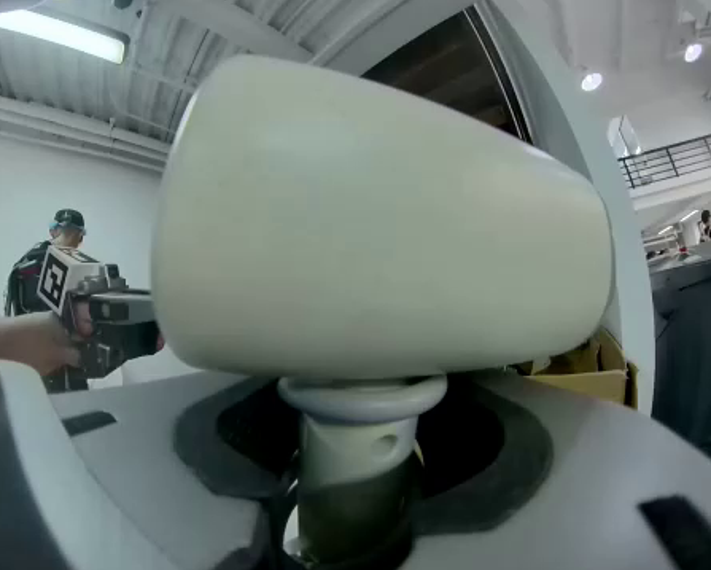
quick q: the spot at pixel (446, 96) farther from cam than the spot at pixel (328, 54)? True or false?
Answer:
true
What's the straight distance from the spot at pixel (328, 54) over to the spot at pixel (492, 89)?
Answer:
roughly 104.3 cm
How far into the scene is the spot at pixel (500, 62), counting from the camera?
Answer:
roughly 96.7 cm
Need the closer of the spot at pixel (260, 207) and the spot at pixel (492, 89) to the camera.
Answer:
the spot at pixel (260, 207)
